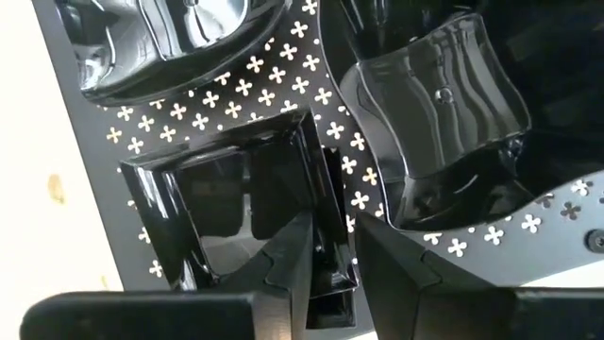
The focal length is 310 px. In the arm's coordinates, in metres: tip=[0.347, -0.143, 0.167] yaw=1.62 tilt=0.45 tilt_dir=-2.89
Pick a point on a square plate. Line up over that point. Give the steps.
Square plate: at (236, 209)
Where the gripper would land: (337, 220)
Gap right in the image ≈ -0.041 m
Gap up in the image ≈ 0.004 m
Image right, in the arm's axes = (cos(yaw), sin(yaw)) = (cos(1.62), sin(1.62)) = (-0.049, 0.999)
Image up, in the arm's axes = (-sin(yaw), cos(yaw)) = (-0.999, -0.049)
Move = gap right × image right + gap up × image up = -0.041 × (-0.049, 0.999) + 0.004 × (-0.999, -0.049) = (-0.002, -0.041) m
New position = tip + move = (0.347, -0.143) + (-0.002, -0.041) = (0.345, -0.184) m
Distance to move = √((-0.002)² + (-0.041)²) = 0.041 m
Lined up before the move (within 0.02 m)? 0.041 ≥ 0.02, so no
